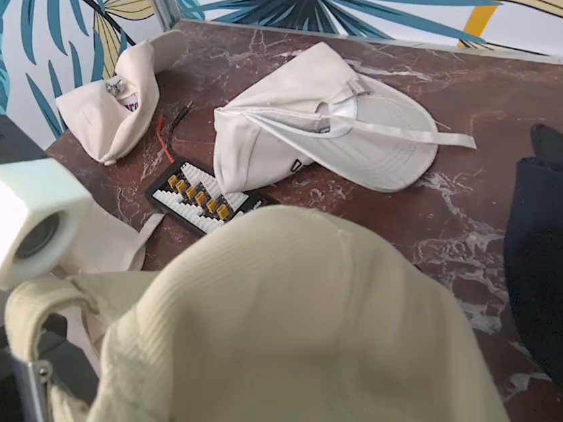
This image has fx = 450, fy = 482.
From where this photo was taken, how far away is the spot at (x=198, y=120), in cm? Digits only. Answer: 61.8
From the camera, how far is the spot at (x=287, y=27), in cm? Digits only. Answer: 73.5
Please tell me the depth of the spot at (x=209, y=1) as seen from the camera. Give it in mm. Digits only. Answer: 786
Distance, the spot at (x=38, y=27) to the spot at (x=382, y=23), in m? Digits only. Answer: 0.516
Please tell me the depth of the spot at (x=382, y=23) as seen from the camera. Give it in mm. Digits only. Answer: 642
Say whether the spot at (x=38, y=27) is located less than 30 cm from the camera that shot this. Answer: Nope.
